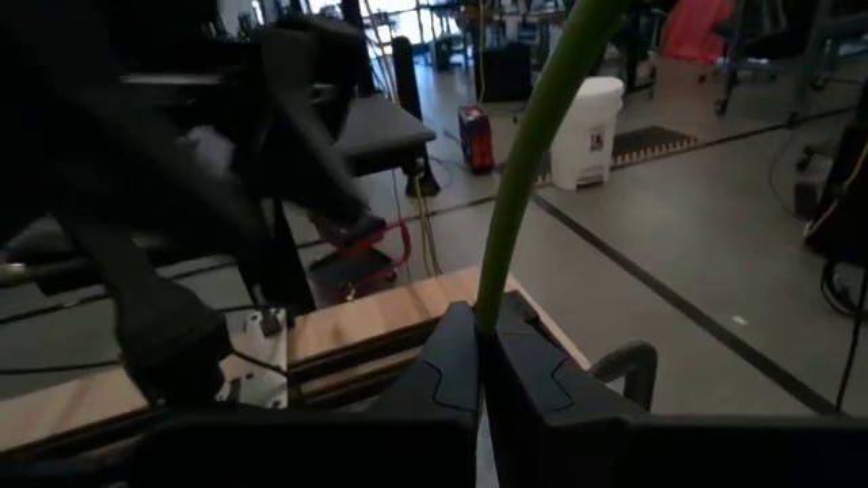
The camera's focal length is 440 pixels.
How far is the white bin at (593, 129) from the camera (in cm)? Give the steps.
Actual span: about 68.7 cm
Opposite edges: (574, 190), (596, 75)
Span in pixels = sqrt((596 - 574)^2 + (190 - 75)^2) = 117 px
Depth = focal length * actual span / span in pixels = 440 * 68.7 / 117 = 258.4 cm
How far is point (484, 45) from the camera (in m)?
4.52
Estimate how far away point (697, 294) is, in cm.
181.7
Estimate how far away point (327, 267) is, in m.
2.11
